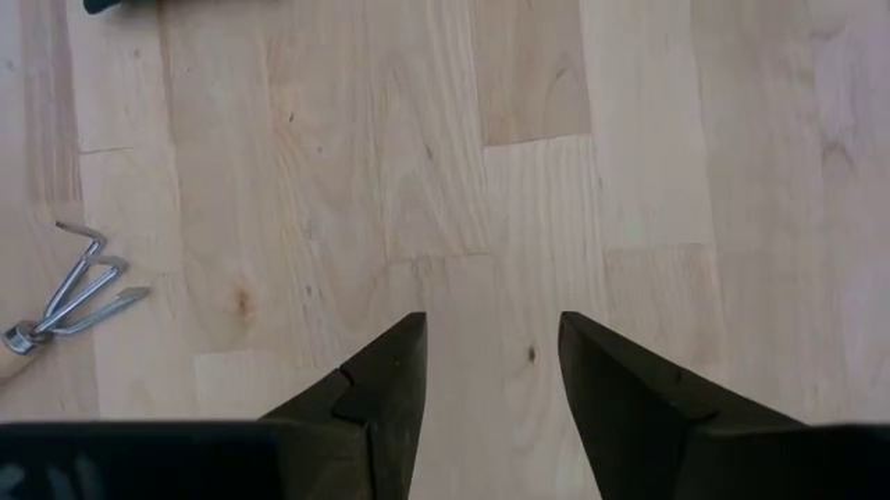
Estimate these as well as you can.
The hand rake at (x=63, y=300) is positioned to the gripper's left.
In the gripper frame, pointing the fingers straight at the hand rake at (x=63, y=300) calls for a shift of 18.9 cm to the left and 3.7 cm down.
